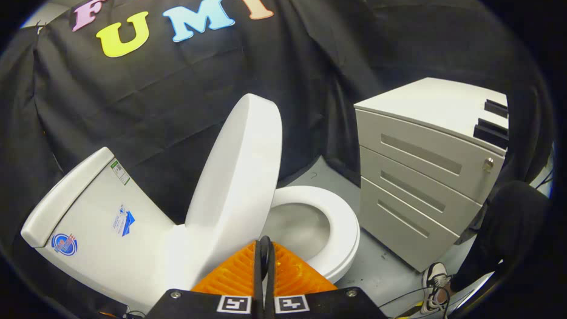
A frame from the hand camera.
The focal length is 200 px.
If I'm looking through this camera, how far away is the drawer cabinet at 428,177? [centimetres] 33.1 cm
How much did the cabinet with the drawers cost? I can't tell what the cabinet cost from the photo.
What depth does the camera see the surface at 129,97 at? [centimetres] 72.1 cm
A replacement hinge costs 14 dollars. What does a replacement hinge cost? A replacement hinge costs 14 dollars.
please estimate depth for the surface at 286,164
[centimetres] 133.5 cm
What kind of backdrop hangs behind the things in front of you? black fabric sheeting
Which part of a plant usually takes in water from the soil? the roots
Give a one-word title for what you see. Toilet
